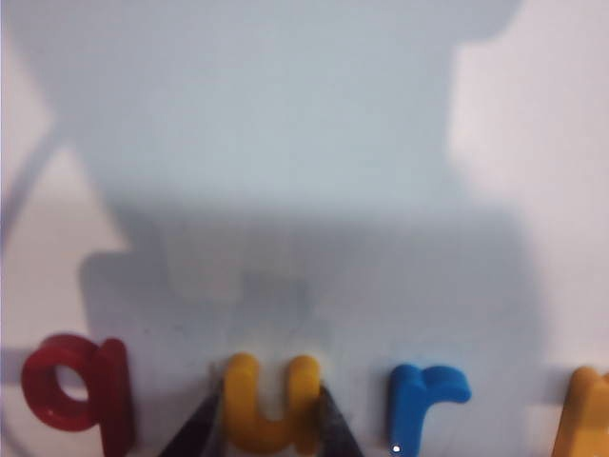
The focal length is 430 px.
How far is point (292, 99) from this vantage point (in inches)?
3.16

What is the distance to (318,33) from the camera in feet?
0.251

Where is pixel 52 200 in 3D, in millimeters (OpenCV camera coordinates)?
(-53, -5, 89)

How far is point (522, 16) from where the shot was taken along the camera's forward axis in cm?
7.4

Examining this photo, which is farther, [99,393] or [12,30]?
[99,393]

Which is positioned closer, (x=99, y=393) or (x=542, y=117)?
(x=542, y=117)

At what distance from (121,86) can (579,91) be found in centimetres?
8.3

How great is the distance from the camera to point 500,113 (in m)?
0.080

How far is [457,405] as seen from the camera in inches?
4.01

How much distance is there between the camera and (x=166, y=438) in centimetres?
10.9

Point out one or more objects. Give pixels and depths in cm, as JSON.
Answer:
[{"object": "dark red letter", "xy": [75, 390], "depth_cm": 10.4}]

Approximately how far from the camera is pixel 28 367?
0.323 ft

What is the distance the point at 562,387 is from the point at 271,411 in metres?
0.067

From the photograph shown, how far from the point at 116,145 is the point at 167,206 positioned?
0.015 metres

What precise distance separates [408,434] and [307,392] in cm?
2.5

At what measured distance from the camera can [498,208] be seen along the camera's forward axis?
0.281 feet

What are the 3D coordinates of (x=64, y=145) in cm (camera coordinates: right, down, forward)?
(-4.8, -1.6, 8.5)
